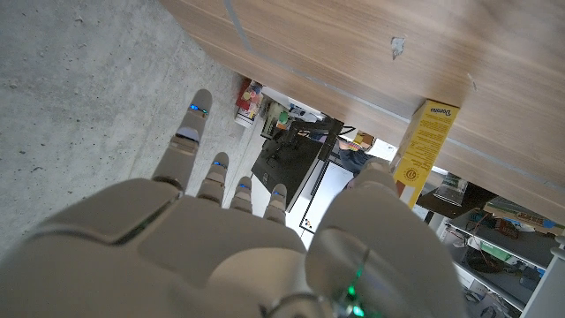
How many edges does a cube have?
A cube has 12 edges.
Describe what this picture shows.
A robotic hand with small lit indicators reaches toward a yellow box at a wooden surface, with a concrete floor and a cluttered room behind it.
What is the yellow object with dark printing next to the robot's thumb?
A small cardboard box
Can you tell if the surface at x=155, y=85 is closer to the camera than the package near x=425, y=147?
no
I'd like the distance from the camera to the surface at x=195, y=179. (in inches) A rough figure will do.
41 in
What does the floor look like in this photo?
Bare grey concrete
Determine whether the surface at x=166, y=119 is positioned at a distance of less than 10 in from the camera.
no
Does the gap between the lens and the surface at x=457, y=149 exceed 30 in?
no
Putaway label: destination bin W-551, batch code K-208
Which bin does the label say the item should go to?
The item should go to bin W-551.
